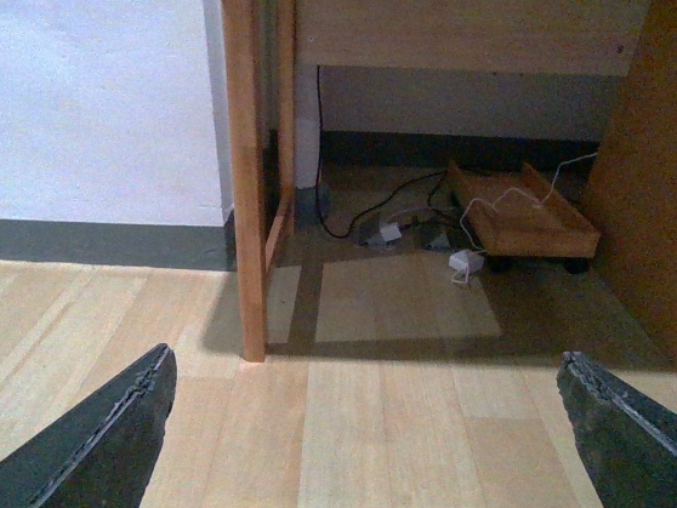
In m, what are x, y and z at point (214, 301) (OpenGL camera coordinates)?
(-0.256, -0.098, -0.989)

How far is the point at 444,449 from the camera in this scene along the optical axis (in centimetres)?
69.2

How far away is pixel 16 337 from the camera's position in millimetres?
874

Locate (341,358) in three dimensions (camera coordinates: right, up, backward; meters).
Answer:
(0.005, -0.184, -0.851)

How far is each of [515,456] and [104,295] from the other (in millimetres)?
834

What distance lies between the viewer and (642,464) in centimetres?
7.9

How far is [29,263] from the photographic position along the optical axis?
1109mm

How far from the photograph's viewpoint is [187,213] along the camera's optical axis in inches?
44.40

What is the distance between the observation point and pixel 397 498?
2.038 ft

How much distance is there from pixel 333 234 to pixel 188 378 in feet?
1.842

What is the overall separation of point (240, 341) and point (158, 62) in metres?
0.569

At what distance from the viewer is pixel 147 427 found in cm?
8.5

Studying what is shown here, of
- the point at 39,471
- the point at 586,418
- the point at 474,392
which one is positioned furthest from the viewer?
the point at 474,392

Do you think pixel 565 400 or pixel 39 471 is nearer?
pixel 39 471

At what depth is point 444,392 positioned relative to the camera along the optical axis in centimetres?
79.3

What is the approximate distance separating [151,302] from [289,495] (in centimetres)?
53.0

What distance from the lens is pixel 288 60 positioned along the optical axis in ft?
3.503

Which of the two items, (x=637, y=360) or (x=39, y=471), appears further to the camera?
(x=637, y=360)

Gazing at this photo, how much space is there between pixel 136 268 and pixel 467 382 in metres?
0.766

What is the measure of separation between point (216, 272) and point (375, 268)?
0.361 m

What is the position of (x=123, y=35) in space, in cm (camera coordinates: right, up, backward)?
(-41.3, 41.8, -91.7)

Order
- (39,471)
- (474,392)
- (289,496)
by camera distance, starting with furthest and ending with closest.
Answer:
(474,392)
(289,496)
(39,471)
